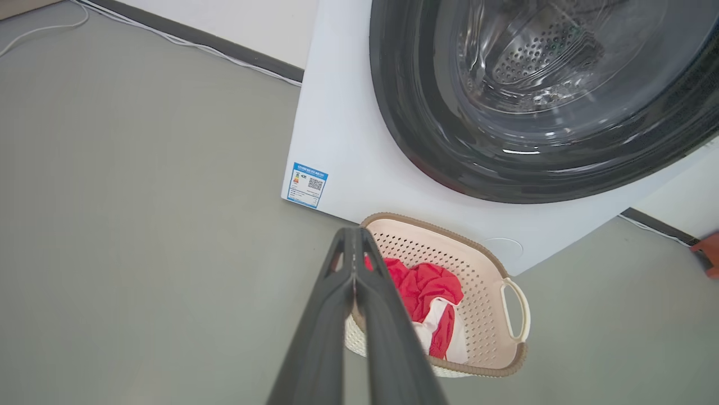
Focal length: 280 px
### how far between the surface at (273, 108) and the surface at (483, 200)
Report lengths in cm. A rough figure will do. Reply in plain English.
Around 64 cm.

### Tell me whether the surface at (487, 23) is closer to the camera than the surface at (273, 108).
yep

### If I'm looking through this camera, how far away is the surface at (277, 341), in cm? A rough figure will do. Reply in plain English.
The surface at (277, 341) sits about 44 cm away.

### Say the depth of the surface at (617, 269). Report lengths in cm. A rough figure will do. Reply in plain English.
Maybe 86 cm.

